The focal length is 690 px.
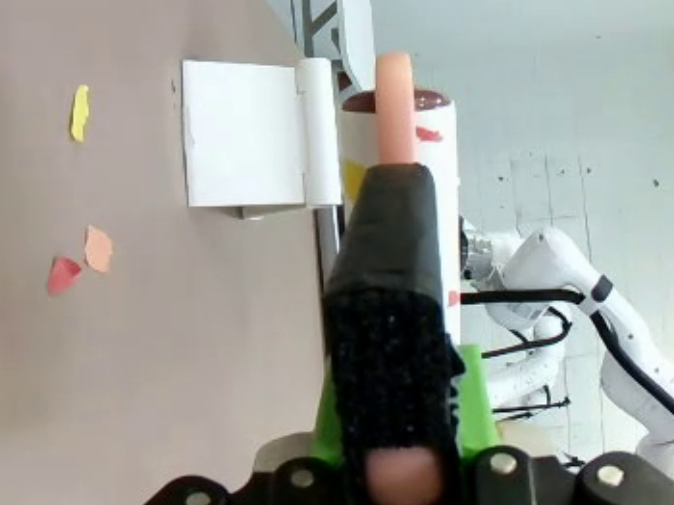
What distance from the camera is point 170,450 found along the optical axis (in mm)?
396

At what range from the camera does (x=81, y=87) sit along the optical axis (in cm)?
32.4

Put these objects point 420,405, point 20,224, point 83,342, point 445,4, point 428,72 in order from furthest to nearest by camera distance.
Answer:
point 428,72
point 445,4
point 83,342
point 20,224
point 420,405

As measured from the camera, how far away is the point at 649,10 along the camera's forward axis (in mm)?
3515

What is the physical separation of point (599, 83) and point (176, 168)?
13.991 ft

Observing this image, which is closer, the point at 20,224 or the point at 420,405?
the point at 420,405

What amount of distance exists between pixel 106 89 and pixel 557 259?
0.789 metres

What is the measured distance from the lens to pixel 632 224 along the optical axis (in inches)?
163.34

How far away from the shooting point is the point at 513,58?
4.306 metres

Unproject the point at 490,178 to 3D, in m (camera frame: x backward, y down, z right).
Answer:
(-4.413, -0.477, 0.992)

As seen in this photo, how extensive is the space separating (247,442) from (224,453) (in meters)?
0.051

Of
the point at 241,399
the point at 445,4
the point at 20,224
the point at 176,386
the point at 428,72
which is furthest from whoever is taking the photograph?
the point at 428,72

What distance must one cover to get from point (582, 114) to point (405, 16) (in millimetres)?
1376

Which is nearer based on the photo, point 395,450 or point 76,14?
point 395,450

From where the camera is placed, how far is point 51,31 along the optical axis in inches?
11.61

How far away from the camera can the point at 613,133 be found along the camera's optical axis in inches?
164.22

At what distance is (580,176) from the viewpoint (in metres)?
4.246

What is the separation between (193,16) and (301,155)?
0.433ft

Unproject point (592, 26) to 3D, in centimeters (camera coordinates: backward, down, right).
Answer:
(-374.7, -132.3, 149.6)

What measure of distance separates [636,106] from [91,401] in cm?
442.5

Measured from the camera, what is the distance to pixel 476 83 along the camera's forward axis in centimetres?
440.5

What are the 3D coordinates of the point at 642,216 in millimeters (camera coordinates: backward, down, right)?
(-4128, -212, 1938)

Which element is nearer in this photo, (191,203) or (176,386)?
(176,386)
